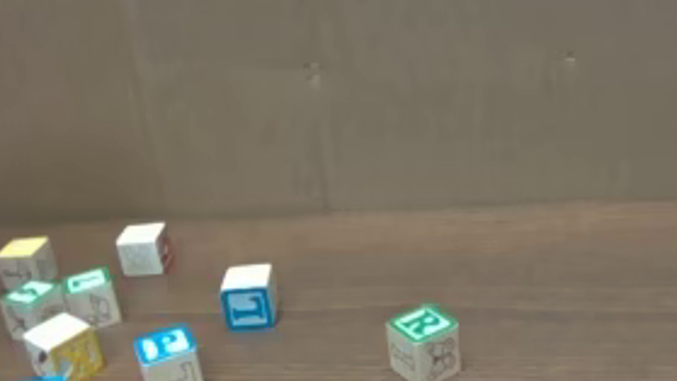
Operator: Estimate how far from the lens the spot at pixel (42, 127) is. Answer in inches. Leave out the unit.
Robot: 27.3
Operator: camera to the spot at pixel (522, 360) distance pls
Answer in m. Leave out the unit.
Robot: 0.428
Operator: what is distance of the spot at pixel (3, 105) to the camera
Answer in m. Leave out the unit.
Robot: 0.694
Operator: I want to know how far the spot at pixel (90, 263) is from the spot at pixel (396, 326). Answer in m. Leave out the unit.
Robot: 0.311
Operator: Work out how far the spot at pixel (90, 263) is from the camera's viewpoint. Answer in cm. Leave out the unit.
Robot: 63.1
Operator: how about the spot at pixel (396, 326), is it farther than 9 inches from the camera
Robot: Yes.
